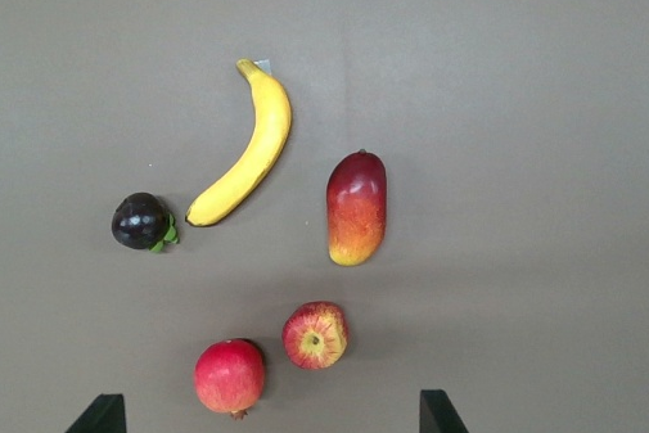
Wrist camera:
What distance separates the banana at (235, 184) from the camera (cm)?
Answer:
approximately 53.3 cm
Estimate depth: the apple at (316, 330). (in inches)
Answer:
approximately 20.3 in
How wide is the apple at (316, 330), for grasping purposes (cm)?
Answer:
approximately 6.9 cm
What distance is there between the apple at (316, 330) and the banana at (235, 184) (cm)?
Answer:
approximately 17.6 cm
